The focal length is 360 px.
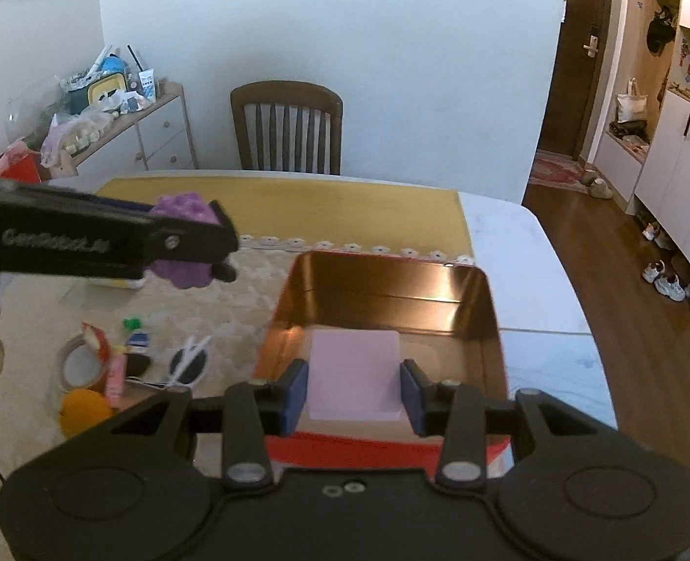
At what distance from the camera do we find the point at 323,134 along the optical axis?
1.071 meters

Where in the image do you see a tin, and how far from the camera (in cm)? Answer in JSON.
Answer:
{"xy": [388, 281], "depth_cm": 35.8}

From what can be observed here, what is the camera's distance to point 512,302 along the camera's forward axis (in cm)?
38.4

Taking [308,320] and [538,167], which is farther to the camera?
[538,167]

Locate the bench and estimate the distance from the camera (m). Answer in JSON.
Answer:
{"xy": [535, 262], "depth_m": 0.438}

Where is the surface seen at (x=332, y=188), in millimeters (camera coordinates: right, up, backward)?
(-21, 143, -554)

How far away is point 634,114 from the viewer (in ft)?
6.214

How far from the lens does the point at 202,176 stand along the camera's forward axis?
0.600 metres

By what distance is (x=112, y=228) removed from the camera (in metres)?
0.087

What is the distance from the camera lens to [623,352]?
118.3cm

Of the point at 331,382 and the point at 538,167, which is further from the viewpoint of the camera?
the point at 538,167

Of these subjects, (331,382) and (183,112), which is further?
(183,112)

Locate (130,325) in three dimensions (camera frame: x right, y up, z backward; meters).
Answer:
(-0.235, -0.048, -0.347)

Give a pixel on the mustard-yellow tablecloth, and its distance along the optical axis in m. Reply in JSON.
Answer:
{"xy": [285, 208], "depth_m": 0.515}

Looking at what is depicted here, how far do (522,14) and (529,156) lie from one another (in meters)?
0.524

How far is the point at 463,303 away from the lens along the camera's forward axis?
1.168ft

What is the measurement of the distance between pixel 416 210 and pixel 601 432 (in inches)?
18.54

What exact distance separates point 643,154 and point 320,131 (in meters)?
2.255

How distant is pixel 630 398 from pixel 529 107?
1148mm

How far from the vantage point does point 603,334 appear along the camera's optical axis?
126.3 centimetres
